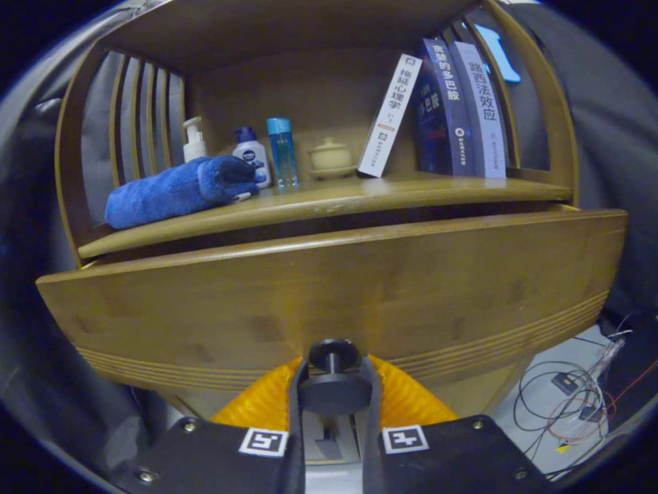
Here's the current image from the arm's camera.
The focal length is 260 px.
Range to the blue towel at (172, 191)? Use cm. From where the picture was taken, the blue towel at (172, 191) is about 22.3 centimeters away.
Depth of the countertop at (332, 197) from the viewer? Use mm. The z-distance from the camera to the countertop at (332, 197) is 191 millimeters.
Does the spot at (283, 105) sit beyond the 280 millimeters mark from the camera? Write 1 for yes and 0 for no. 1
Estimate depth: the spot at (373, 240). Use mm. Along the camera's viewing axis, the spot at (373, 240) is 119 millimeters out.
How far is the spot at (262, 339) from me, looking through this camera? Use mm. In this image, the depth of the spot at (262, 339) is roughly 134 millimeters.
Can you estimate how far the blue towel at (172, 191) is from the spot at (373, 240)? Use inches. Going straight from the spot at (373, 240) to the blue towel at (172, 191) covers 8.5 inches.
